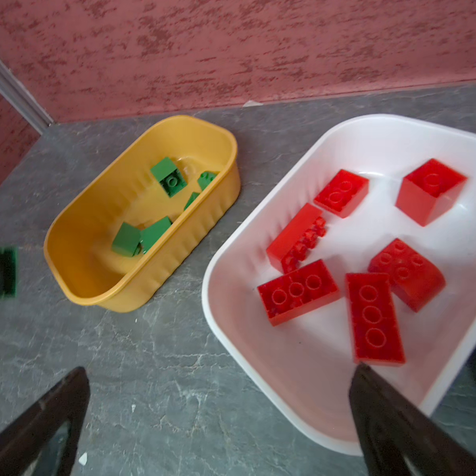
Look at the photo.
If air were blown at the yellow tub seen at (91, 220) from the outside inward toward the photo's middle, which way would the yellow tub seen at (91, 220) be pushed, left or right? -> right
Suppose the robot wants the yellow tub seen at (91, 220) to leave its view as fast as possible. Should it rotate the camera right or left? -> right
